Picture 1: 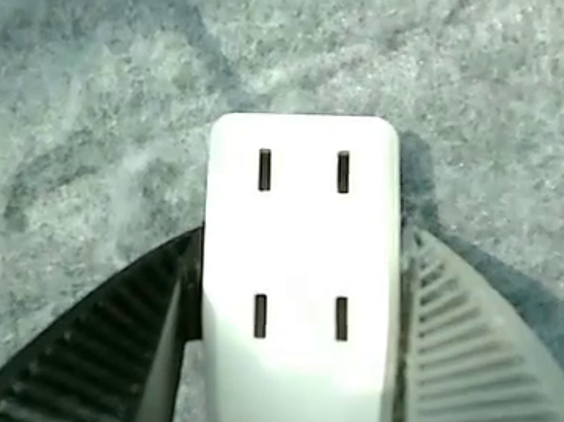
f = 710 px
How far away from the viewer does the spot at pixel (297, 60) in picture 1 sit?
The estimated depth of the spot at pixel (297, 60) in picture 1 from the camera is 4.7 in.

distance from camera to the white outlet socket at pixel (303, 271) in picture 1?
The white outlet socket at pixel (303, 271) in picture 1 sits 4.4 in from the camera.

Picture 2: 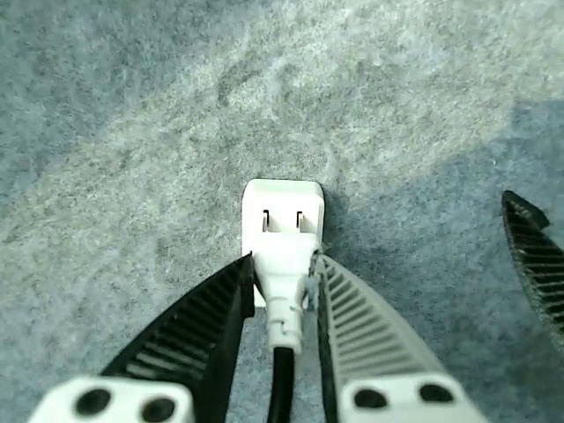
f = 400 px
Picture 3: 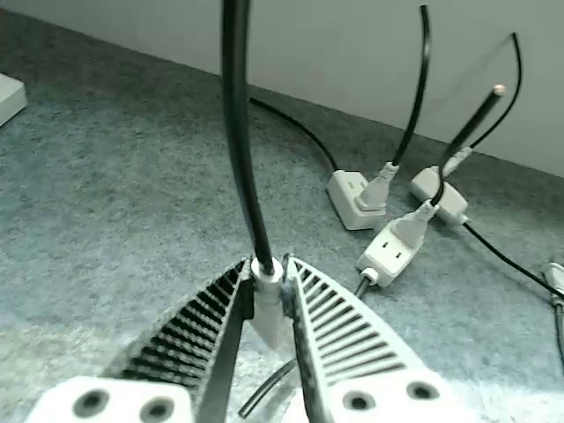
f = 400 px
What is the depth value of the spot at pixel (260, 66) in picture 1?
Measured from the camera, the spot at pixel (260, 66) in picture 1 is 4.7 in away.

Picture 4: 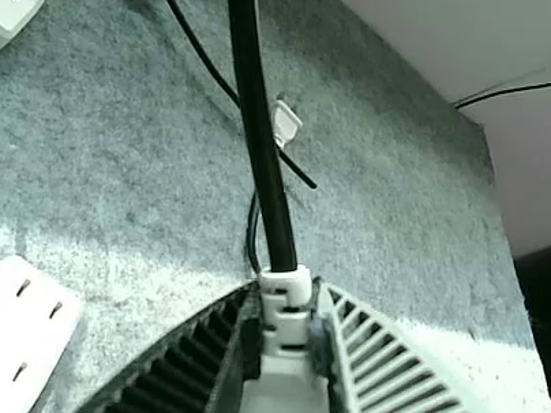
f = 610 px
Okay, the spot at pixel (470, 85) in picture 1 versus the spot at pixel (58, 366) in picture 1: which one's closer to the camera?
Of the spot at pixel (470, 85) in picture 1 and the spot at pixel (58, 366) in picture 1, nearest the camera position is the spot at pixel (58, 366) in picture 1.

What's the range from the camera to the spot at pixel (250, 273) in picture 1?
The spot at pixel (250, 273) in picture 1 is at a depth of 4.4 in.

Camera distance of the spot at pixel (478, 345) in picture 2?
The distance from the camera to the spot at pixel (478, 345) in picture 2 is 7.0 in.

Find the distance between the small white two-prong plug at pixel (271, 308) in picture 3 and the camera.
The camera is separated from the small white two-prong plug at pixel (271, 308) in picture 3 by 4.8 in.

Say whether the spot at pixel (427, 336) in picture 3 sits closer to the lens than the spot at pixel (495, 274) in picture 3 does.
yes

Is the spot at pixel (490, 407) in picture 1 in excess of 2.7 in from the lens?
yes

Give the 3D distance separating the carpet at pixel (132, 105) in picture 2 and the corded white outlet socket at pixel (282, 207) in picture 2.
Taking depth into account, the carpet at pixel (132, 105) in picture 2 and the corded white outlet socket at pixel (282, 207) in picture 2 are 2.6 in apart.

